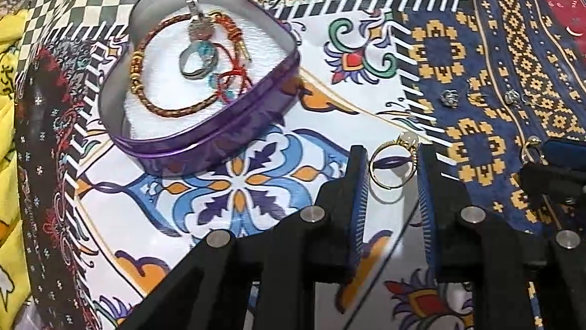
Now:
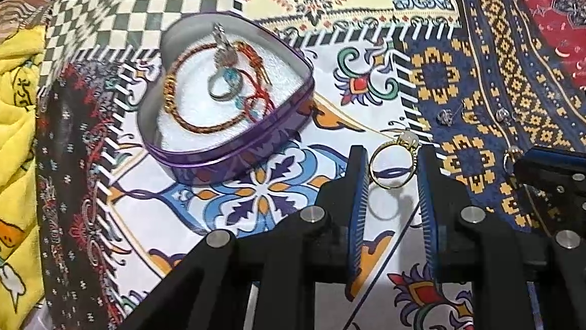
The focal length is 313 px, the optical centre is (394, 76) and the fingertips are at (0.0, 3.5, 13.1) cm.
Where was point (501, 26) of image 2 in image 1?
[509, 0]
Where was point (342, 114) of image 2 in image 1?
[333, 94]
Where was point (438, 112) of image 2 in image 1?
[442, 92]
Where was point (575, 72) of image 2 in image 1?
out of view
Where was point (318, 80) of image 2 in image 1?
[305, 55]
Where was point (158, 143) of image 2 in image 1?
[126, 129]
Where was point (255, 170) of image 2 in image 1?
[231, 160]
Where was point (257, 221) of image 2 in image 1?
[232, 219]
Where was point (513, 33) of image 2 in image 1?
[522, 9]
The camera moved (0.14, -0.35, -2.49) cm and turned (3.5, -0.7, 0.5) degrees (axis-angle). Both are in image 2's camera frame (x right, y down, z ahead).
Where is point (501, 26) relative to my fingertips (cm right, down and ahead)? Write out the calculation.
In image 1: (509, 0)
Lens distortion: too large to triangulate
Estimated depth ~ 26.4 cm
Right of the camera ~ 9.5 cm
Down from the camera ~ -4.5 cm
Offset = (right, down, depth) - fingertips = (9.5, -4.5, 26.4) - (0.0, 3.5, 13.1) = (9.5, -8.0, 13.3) cm
Between the fingers? no
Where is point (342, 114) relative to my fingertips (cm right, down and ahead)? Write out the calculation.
In image 1: (333, 94)
Lens distortion: small
Without the rotation = (333, 94) rotated by (-3.5, 0.7, -0.5) degrees = (337, 114)
Disparity in x = 337 - 342 = -5 px, too small to triangulate
Estimated depth ~ 19.5 cm
Right of the camera = (x - centre x) * depth / focal length = (342 - 394) * 19.5 / 313 = -3.2 cm
Down from the camera = (y - centre y) * depth / focal length = (114 - 76) * 19.5 / 313 = 2.4 cm
Offset = (right, down, depth) - fingertips = (-3.2, 2.4, 19.5) - (0.0, 3.5, 13.1) = (-3.2, -1.1, 6.4) cm
Between the fingers? no
